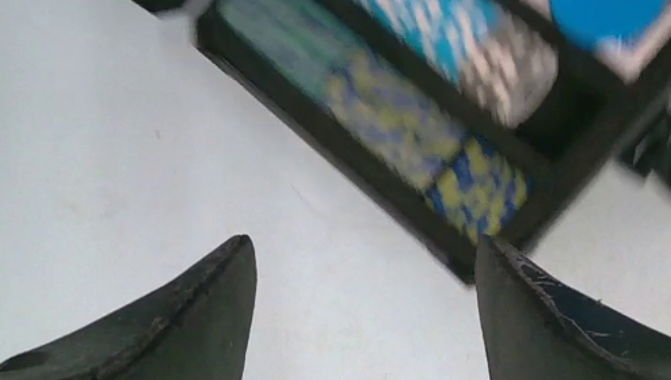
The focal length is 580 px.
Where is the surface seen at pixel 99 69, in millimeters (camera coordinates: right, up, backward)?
(-152, 78, -384)

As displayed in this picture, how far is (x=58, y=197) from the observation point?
38.8cm

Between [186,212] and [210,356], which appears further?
[186,212]

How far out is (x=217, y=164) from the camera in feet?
1.19

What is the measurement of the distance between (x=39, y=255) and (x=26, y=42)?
0.14 m

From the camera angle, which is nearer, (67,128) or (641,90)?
(641,90)

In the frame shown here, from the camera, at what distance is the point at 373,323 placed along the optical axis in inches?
13.23

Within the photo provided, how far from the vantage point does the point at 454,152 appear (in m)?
0.27

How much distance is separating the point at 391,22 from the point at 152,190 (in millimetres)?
188

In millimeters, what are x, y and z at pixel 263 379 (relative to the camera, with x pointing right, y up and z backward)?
(-42, -112, -351)

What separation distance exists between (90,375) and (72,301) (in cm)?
34.7

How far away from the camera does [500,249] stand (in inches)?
5.07

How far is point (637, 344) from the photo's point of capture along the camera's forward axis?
7.8cm

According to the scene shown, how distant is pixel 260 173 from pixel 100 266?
122 millimetres

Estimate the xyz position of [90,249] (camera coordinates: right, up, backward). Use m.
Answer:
(-0.156, -0.038, -0.381)

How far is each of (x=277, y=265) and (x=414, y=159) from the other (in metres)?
0.12

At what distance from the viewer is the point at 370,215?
338mm

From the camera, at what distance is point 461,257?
0.901 ft

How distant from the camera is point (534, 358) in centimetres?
9.4

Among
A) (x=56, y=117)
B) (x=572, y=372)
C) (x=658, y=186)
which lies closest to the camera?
(x=572, y=372)

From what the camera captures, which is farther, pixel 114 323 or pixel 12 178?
pixel 12 178

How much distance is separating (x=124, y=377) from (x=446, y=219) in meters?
0.21

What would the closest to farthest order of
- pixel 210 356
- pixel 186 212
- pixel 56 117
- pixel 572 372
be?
pixel 572 372, pixel 210 356, pixel 186 212, pixel 56 117
